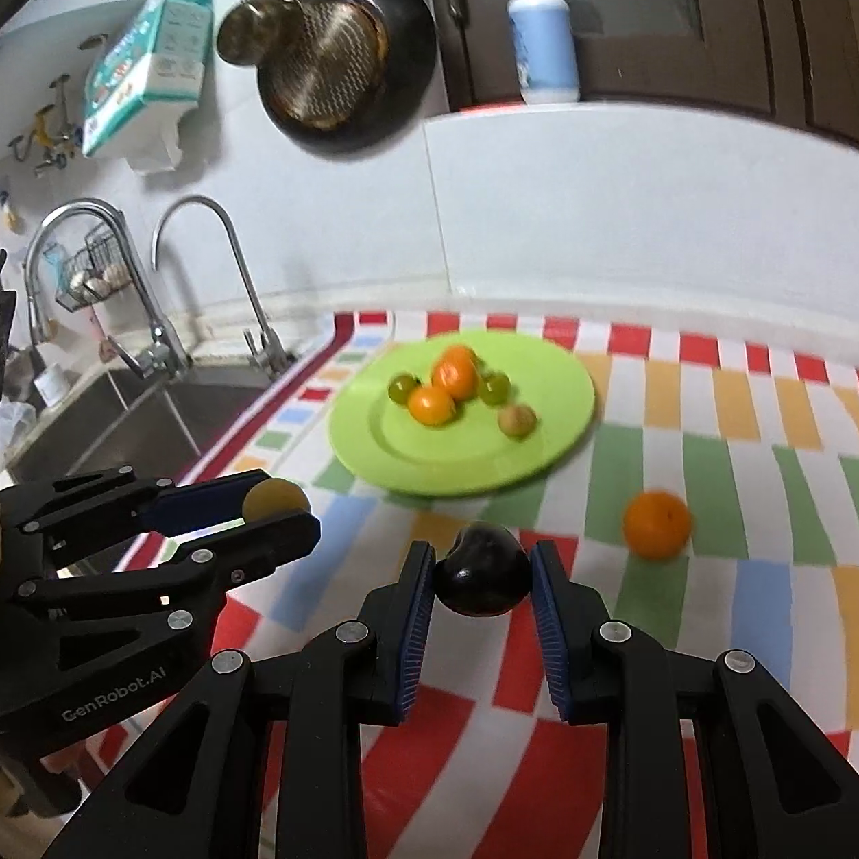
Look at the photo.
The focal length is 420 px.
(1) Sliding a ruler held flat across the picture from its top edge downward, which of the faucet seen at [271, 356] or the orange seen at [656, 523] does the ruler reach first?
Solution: the faucet
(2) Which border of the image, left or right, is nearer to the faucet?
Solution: left
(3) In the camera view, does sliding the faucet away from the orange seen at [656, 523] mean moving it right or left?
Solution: left
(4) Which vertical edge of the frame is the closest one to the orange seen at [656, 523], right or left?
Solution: right
